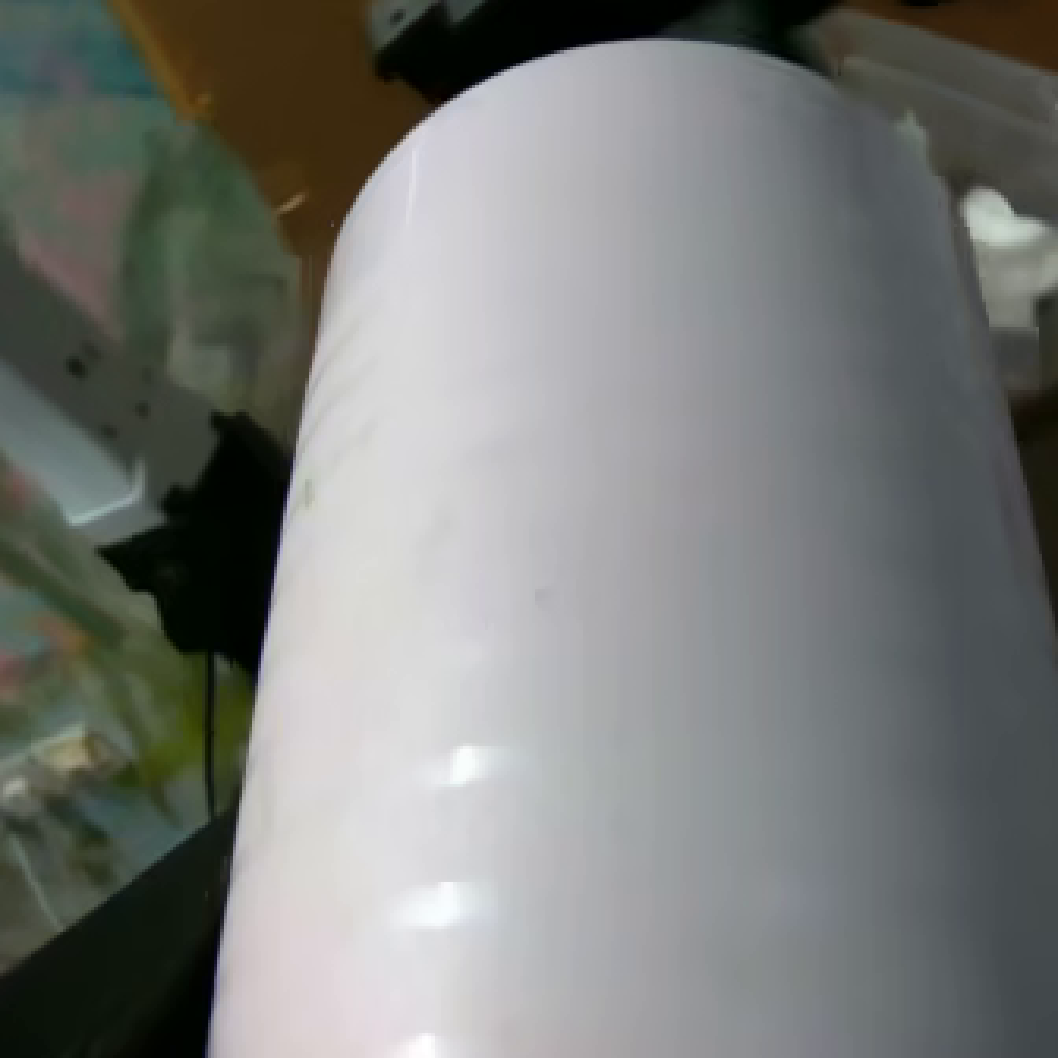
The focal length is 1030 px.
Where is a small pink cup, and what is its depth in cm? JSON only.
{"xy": [669, 555], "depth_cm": 6.2}
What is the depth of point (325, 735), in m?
0.065
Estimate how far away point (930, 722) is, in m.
0.063
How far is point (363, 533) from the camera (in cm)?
7.0
